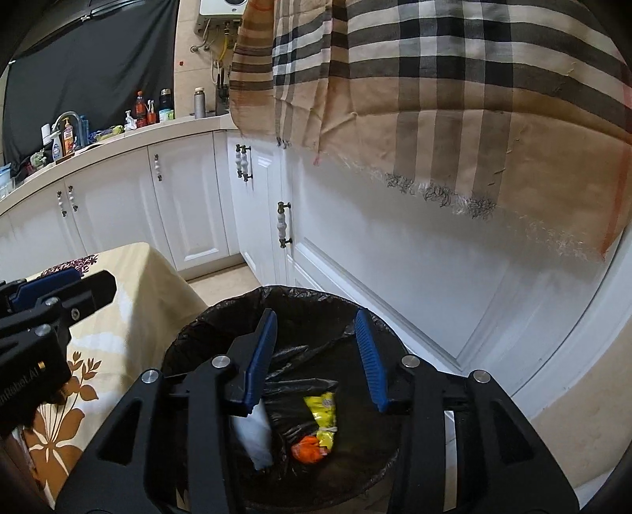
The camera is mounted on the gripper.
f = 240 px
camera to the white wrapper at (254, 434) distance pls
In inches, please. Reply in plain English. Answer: From the viewpoint of this photo, the white wrapper at (254, 434) is 9.1 inches away.
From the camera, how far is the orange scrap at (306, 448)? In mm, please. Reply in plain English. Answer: From the viewpoint of this photo, the orange scrap at (306, 448) is 235 millimetres away.
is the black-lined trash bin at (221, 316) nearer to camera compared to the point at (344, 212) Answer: yes
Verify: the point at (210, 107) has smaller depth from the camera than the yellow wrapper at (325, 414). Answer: no
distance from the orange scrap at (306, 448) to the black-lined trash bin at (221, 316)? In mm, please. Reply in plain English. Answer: The straight-line distance between the orange scrap at (306, 448) and the black-lined trash bin at (221, 316) is 207 millimetres.
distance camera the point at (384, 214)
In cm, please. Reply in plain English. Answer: Relative to the camera, the point at (384, 214) sits at a depth of 31.3 centimetres.
